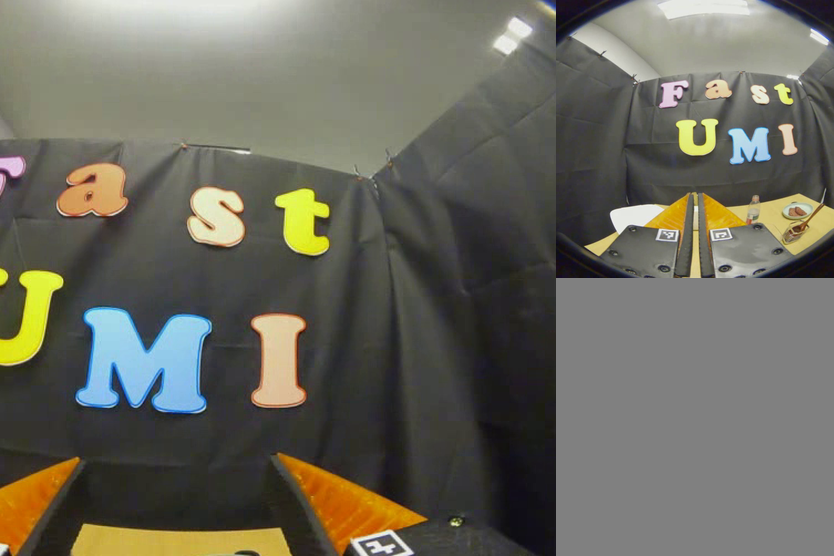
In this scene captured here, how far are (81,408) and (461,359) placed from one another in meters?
1.048

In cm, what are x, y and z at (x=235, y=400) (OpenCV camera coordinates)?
(-10.3, 37.0, 90.2)

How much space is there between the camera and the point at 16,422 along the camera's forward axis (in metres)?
0.679

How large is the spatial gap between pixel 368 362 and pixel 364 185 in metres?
0.822

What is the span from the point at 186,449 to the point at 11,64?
10.062ft

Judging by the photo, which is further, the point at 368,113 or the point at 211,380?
the point at 368,113

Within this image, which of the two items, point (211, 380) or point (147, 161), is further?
point (147, 161)

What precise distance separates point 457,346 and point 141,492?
975 millimetres

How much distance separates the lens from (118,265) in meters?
0.960

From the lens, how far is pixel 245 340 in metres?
0.983

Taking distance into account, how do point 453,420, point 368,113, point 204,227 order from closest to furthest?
point 453,420, point 204,227, point 368,113

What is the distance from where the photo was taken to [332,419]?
3.176ft

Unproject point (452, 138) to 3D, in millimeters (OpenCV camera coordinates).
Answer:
(686, -584, 1112)

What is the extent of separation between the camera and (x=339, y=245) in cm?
123.0

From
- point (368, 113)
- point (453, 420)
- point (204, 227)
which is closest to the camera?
point (453, 420)

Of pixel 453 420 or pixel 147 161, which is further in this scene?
pixel 147 161

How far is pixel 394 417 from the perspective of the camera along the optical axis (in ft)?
3.132

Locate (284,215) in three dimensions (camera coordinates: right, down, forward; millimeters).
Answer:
(28, -242, 1220)

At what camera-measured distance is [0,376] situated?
710 mm

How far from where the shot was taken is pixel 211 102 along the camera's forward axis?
2400 millimetres

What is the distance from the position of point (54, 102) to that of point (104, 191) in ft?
6.918

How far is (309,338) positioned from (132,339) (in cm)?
51.1

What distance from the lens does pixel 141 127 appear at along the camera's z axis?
258.0 cm
